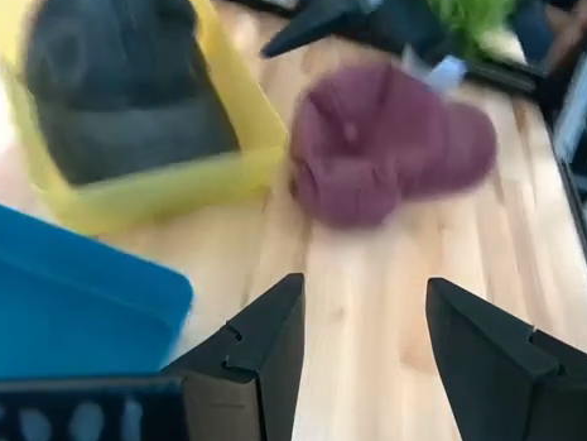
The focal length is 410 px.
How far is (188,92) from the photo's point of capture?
1.219 ft

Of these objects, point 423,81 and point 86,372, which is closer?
point 86,372

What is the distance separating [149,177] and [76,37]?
12.0 cm

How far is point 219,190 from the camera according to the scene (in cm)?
36.2

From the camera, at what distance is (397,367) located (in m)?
0.326

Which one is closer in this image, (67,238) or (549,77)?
(67,238)

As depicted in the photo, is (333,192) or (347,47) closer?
(333,192)

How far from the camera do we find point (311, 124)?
0.378 metres

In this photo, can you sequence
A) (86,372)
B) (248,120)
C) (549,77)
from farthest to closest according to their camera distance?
1. (549,77)
2. (248,120)
3. (86,372)

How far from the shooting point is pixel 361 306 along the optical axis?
349mm

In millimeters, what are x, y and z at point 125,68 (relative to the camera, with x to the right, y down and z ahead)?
(-131, -119, 334)

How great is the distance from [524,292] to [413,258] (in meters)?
0.124

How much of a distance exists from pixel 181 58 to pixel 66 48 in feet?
0.275

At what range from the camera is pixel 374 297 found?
0.356m

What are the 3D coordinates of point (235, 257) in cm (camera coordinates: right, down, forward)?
(-4.8, 3.1, 35.0)

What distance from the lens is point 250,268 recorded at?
0.348m

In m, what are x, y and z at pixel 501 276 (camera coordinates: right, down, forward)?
(0.213, 0.057, 0.398)

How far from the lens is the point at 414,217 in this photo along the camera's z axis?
41.5cm

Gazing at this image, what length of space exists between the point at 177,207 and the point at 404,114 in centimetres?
25.7

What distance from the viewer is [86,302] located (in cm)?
30.7

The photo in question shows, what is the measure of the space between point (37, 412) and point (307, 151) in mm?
335

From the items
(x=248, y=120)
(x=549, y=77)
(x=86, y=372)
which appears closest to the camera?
(x=86, y=372)

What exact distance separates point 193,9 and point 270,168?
15.5 cm
